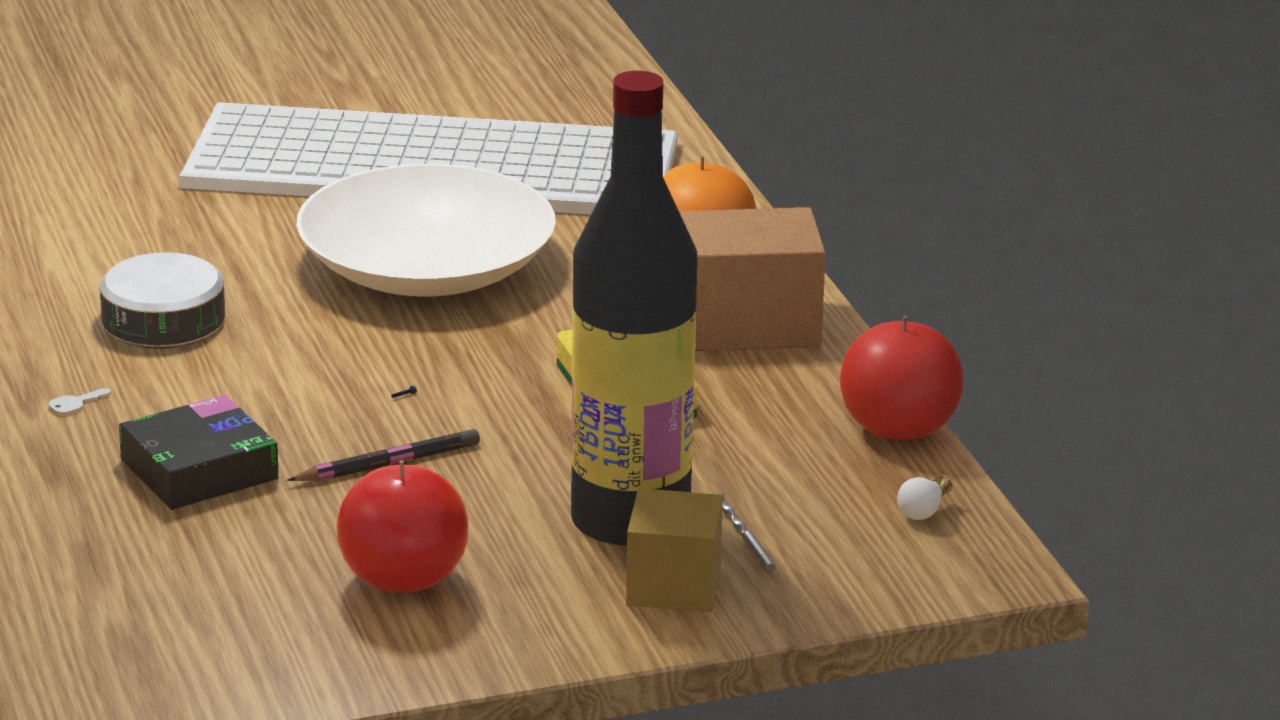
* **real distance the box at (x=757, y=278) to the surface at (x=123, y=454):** 0.45 m
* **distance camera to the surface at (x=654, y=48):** 4.79 m
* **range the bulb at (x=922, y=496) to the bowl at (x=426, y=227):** 0.52 m
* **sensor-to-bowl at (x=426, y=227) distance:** 2.69 m
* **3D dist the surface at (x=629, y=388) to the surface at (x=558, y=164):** 0.53 m
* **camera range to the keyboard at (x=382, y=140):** 2.79 m
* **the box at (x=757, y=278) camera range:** 2.52 m
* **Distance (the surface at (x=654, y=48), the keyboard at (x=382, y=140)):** 2.03 m
